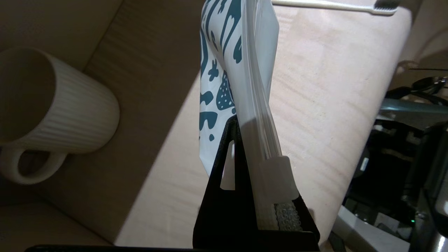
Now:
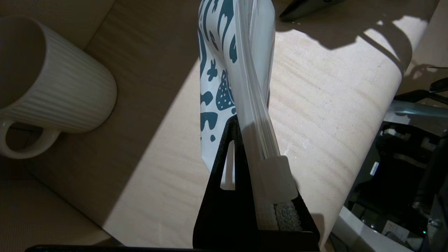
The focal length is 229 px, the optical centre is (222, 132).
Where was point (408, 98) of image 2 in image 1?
[393, 95]
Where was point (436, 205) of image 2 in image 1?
[422, 198]
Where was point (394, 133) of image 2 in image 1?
[381, 128]
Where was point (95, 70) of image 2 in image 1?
[99, 93]
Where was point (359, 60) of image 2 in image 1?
[349, 73]
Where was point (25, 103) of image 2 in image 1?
[36, 133]
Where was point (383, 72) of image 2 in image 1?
[370, 84]
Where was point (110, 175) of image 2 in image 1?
[118, 192]
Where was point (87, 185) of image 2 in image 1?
[96, 203]
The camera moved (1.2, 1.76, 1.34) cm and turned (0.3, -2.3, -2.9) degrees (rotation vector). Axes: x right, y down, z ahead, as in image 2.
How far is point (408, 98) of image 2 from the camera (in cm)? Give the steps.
Match in image 1: (393, 95)
Lens distortion: small
Corrected for the turn = (393, 95) rotated by (-0.3, 2.3, 2.9) degrees = (409, 104)
Disparity in y = 104 - 98 = 6 px, too small to triangulate
Estimated depth: about 70.8 cm
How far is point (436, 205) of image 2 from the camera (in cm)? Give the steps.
Match in image 1: (422, 198)
Lens distortion: small
Corrected for the turn = (422, 198) rotated by (-0.3, 2.3, 2.9) degrees = (435, 212)
Disparity in y = 212 - 205 = 7 px, too small to triangulate
Estimated depth: about 35.2 cm
